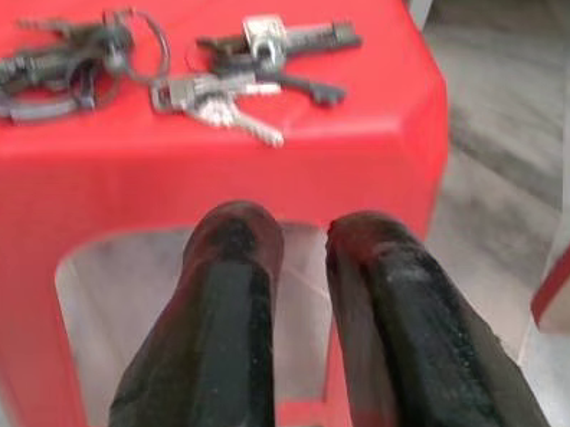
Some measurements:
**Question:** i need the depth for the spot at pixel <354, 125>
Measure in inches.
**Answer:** roughly 10.9 in

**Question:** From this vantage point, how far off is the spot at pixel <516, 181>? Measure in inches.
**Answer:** roughly 35.1 in

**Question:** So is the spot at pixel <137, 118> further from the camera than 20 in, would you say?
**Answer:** nope

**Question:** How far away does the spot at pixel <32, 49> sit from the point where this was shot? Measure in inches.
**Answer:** roughly 10.4 in

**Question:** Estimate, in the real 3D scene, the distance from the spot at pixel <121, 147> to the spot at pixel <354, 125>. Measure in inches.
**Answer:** roughly 4.2 in

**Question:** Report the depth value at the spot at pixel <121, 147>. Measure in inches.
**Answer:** roughly 10.1 in

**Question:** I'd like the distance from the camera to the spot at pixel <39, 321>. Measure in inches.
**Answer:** roughly 13.4 in

